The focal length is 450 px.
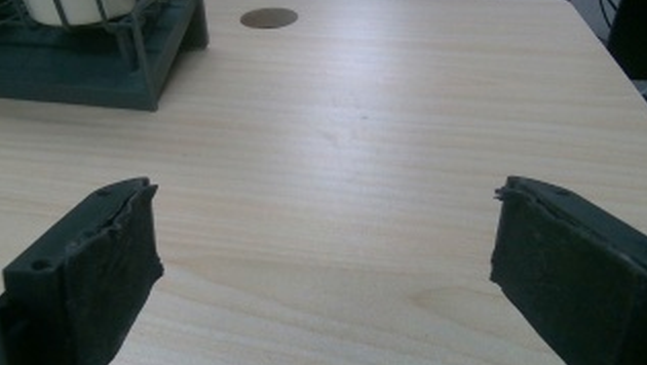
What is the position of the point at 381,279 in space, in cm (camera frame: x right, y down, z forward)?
(2.1, 3.7, 17.3)

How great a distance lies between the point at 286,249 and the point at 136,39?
0.15m

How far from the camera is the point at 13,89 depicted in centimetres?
26.8

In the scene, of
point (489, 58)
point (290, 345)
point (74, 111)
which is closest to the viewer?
point (290, 345)

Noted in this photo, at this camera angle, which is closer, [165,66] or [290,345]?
[290,345]

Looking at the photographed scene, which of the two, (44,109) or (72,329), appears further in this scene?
(44,109)

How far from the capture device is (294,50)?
0.33 metres

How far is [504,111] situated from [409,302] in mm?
149

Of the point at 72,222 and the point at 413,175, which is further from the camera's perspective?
the point at 413,175

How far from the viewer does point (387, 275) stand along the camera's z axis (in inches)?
6.88

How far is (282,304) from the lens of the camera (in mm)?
163

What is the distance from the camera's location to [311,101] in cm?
27.2

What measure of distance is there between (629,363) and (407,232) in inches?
4.77

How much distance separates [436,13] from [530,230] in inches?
13.29

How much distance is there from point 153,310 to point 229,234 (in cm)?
4.4

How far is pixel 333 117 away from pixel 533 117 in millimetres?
111

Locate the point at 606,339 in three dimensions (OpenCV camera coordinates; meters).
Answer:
(0.043, 0.024, 0.073)

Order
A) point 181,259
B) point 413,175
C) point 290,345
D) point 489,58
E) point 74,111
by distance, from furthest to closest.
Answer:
point 489,58
point 74,111
point 413,175
point 181,259
point 290,345

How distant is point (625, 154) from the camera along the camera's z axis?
0.23 meters

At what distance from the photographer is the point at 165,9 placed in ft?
0.96

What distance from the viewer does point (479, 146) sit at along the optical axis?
23.8cm

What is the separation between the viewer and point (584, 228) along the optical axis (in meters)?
0.08

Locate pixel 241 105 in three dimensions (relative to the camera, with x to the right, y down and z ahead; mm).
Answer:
(-50, -47, 269)
